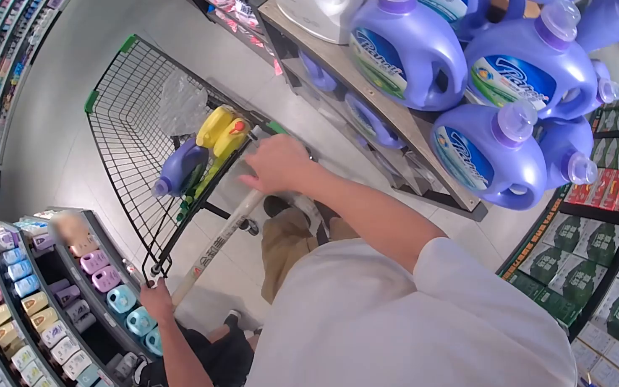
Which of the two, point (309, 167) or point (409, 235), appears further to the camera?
point (309, 167)

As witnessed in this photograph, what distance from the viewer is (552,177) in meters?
0.302

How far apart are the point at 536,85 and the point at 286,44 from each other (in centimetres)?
79.4

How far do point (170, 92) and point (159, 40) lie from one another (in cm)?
105.9

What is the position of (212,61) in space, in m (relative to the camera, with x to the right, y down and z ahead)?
(-0.760, -0.999, 1.688)

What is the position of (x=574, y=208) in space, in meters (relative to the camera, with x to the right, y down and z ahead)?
(1.824, 0.094, 1.061)

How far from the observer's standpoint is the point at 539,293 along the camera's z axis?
2.956ft

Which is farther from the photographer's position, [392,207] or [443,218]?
[443,218]

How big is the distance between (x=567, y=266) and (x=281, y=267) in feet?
5.103

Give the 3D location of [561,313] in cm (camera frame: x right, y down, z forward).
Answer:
(119.7, 58.7, 67.7)

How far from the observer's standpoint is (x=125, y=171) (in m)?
0.742

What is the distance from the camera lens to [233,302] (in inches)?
59.48

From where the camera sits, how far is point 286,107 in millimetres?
1373

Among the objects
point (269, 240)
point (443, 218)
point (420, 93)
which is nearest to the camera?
point (420, 93)

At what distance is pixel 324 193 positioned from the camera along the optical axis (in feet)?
1.320

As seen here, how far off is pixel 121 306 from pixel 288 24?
1912mm

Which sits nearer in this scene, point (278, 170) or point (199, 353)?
point (278, 170)

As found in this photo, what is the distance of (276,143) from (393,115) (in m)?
0.262

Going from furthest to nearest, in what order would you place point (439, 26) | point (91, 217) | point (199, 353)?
point (91, 217), point (199, 353), point (439, 26)

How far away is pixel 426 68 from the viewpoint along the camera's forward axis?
1.138 ft

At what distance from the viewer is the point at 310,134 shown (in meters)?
1.394

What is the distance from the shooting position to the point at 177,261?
167.0 centimetres

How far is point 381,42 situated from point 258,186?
1.034ft
